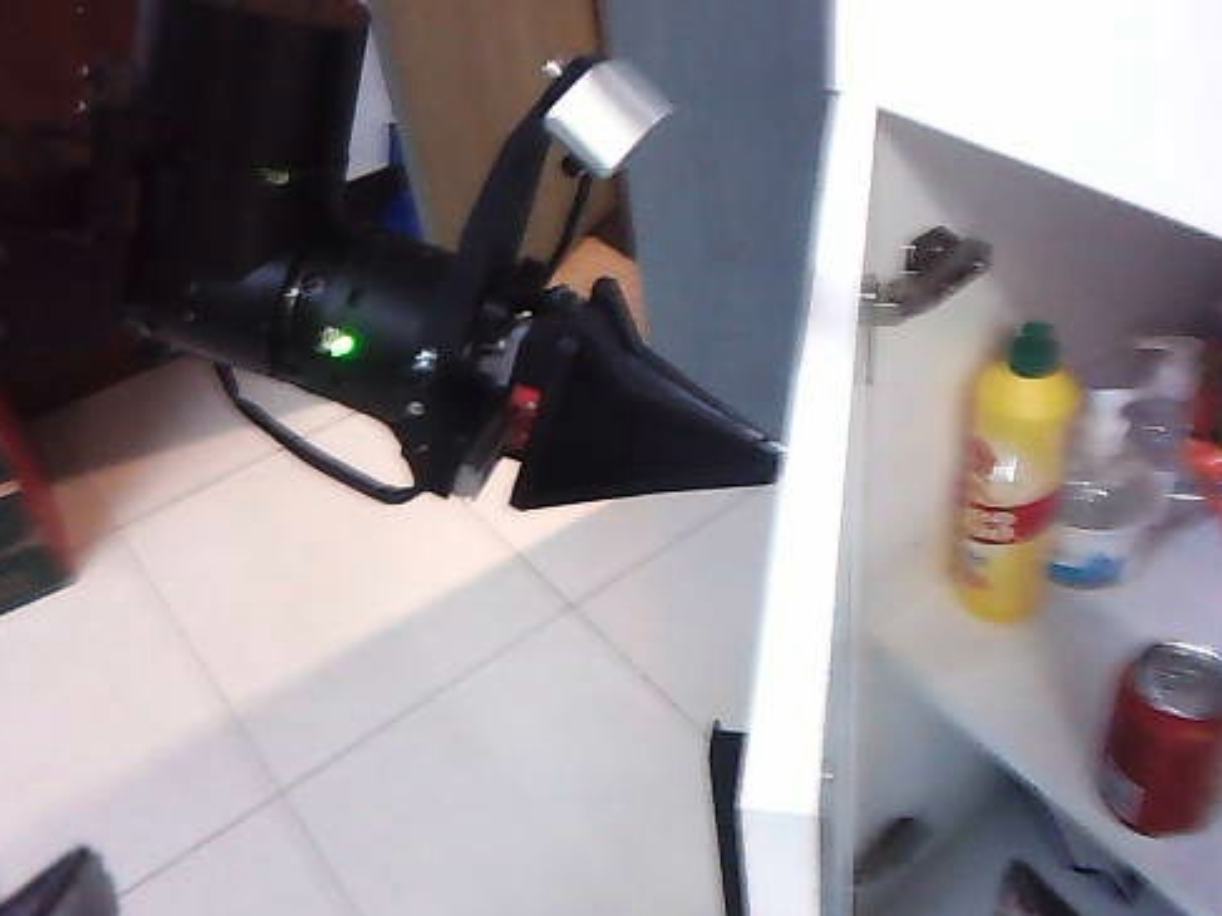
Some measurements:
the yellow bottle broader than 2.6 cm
Yes
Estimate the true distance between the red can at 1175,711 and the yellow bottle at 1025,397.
19.1 cm
